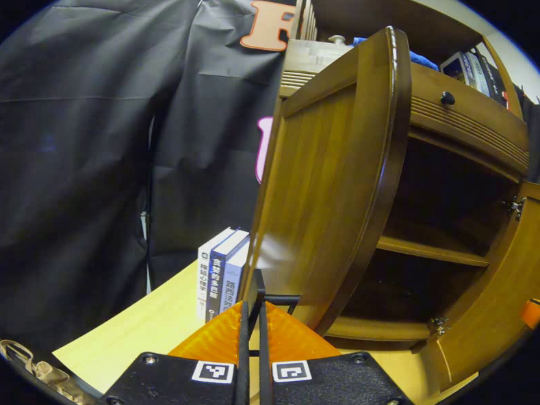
> How far back from the lens is the light wooden table located at (146, 337)? In centimetres, please. Number only.
34.3
> the camera and the spot at pixel (272, 47) more than 30 cm apart?
Yep
> Taking 20 cm as the threshold, is the spot at pixel (376, 312) beyond it from the camera?
Yep
